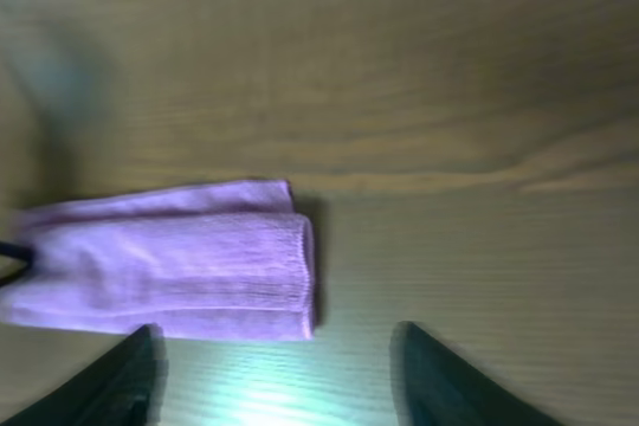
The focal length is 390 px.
- lateral correction for the cloth at pixel (x=186, y=259): Left.
- the cloth at pixel (x=186, y=259) along-axis offset from the fingertips: 20.6 cm.
